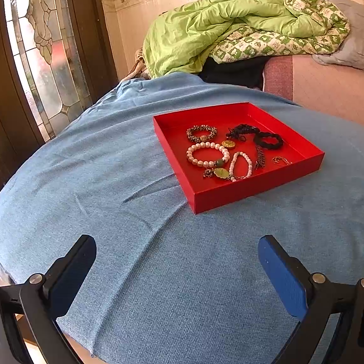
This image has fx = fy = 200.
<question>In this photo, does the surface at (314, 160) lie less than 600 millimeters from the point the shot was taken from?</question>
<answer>Yes.</answer>
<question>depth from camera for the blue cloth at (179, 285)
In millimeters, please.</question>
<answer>Its depth is about 165 millimeters.</answer>
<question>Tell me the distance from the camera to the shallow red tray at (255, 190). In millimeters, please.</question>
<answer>The shallow red tray at (255, 190) sits about 241 millimeters away.</answer>
